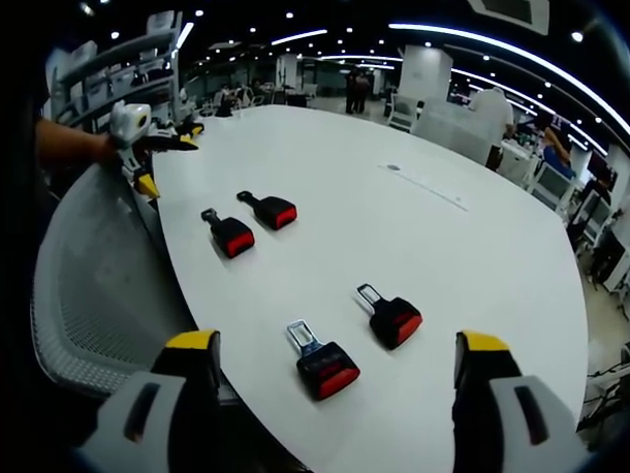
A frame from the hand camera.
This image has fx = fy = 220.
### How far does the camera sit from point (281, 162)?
58.2 cm

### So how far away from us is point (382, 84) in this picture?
508.9 cm

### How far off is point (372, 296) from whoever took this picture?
26.2 cm

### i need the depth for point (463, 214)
42.8 cm

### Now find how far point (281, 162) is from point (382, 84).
656.3 cm

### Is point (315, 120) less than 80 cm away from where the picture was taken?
No

